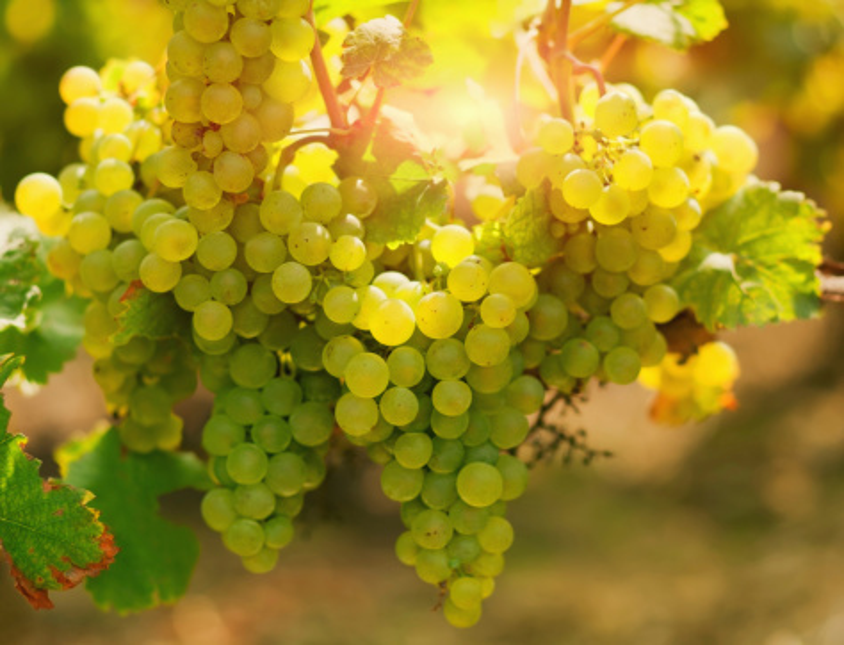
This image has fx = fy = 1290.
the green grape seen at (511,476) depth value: 40.8 centimeters.
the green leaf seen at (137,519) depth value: 48.6 centimeters.
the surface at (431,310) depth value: 38.9 centimeters.
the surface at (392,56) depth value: 39.1 centimeters.
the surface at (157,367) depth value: 44.9 centimeters.
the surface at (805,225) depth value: 45.2 centimeters.
